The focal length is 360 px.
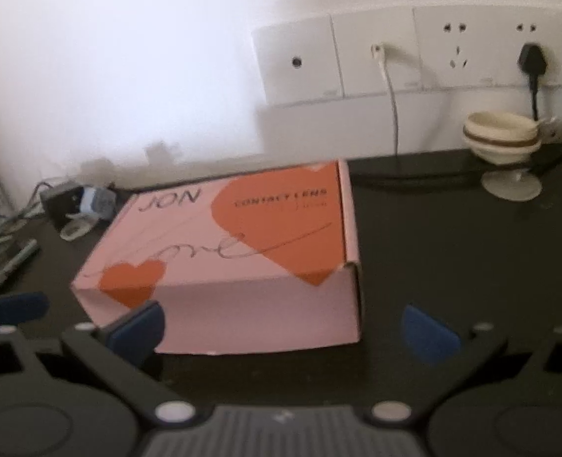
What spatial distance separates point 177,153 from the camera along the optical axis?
0.454 metres

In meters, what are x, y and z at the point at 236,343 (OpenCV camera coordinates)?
(-0.026, 0.067, 0.206)

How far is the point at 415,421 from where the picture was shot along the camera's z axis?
0.054 metres

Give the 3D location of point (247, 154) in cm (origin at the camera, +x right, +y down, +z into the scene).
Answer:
(-4.1, -8.9, 43.4)

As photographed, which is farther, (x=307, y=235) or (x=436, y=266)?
(x=436, y=266)

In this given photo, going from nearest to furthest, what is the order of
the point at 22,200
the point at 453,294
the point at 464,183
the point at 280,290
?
1. the point at 280,290
2. the point at 453,294
3. the point at 464,183
4. the point at 22,200

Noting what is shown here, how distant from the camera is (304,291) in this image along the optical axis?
179mm

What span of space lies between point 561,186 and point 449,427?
0.327 metres

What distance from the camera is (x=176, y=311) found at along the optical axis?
0.196 metres

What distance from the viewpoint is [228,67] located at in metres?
0.378

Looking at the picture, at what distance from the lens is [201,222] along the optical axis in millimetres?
229

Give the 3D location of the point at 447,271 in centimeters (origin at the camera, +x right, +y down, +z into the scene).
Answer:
(11.3, 3.0, 22.9)

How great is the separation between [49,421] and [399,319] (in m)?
0.198

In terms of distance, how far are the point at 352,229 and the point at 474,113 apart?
259 mm

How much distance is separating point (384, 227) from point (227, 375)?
0.165 meters

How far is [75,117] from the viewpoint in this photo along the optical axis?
1.475 feet

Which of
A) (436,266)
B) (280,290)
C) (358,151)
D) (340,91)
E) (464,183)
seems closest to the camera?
(280,290)

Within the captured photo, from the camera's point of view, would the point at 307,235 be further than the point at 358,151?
No

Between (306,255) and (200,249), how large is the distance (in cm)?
6.4

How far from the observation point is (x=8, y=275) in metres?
0.341

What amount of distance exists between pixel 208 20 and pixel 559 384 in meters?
0.418

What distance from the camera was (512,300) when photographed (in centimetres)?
19.3

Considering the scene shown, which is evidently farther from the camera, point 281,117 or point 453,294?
point 281,117
